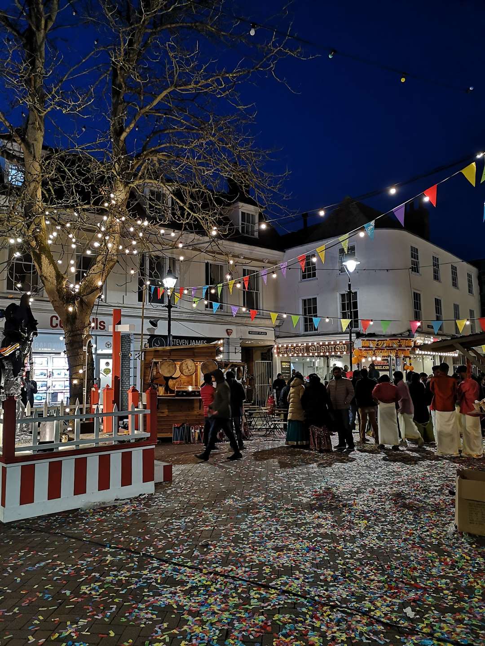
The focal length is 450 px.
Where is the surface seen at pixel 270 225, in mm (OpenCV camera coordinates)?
(1239, -4382, 20109)

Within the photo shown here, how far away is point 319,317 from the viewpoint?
76.4 feet

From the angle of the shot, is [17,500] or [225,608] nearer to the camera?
[225,608]

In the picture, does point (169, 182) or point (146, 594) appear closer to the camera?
point (146, 594)

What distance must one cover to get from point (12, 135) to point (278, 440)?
33.1 ft

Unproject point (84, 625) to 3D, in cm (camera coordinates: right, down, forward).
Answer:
(-108, 207, 306)

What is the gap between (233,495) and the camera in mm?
6527

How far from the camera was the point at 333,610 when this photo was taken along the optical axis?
10.7ft

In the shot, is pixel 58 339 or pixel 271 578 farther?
pixel 58 339

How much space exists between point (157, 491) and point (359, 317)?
60.5ft

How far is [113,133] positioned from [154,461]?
23.0 feet

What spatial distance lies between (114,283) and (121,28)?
11956 mm

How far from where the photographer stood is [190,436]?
12.7 m

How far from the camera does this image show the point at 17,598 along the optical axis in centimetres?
345

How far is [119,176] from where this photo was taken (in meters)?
9.48

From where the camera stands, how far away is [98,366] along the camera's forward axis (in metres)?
19.0

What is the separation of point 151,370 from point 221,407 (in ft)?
15.9

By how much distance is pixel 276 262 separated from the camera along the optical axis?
25.5 metres

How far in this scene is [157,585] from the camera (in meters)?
3.67

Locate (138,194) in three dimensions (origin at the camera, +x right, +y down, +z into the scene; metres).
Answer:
(-2.33, -2.89, 10.11)

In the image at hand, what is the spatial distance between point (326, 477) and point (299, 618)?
4659 millimetres

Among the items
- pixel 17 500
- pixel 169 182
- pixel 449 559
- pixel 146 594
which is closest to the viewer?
pixel 146 594

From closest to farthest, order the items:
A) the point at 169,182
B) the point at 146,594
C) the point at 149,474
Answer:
the point at 146,594 < the point at 149,474 < the point at 169,182
